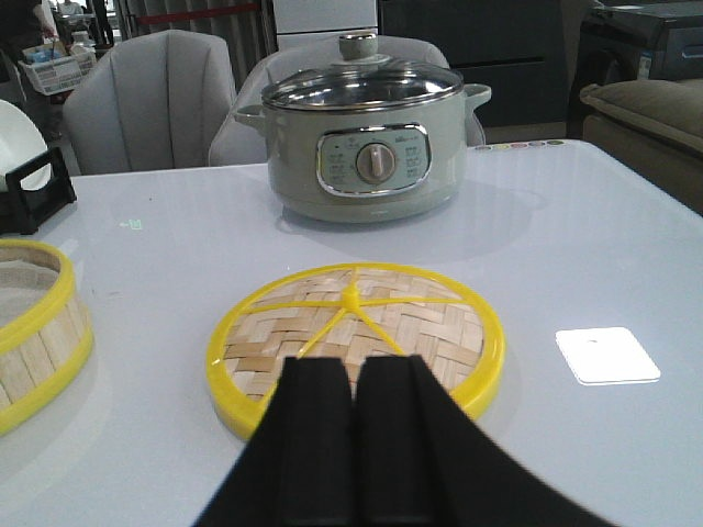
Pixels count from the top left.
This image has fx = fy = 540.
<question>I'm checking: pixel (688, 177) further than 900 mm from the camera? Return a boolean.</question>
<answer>True</answer>
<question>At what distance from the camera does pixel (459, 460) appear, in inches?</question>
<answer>3.0 in from the camera.</answer>
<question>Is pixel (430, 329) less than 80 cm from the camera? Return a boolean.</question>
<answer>True</answer>
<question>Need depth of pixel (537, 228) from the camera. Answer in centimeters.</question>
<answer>The camera is 59.0 cm from pixel (537, 228).</answer>
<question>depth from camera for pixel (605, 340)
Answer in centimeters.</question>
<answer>Maybe 40.9 cm.</answer>
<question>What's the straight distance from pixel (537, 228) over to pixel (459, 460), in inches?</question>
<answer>~21.6 in</answer>
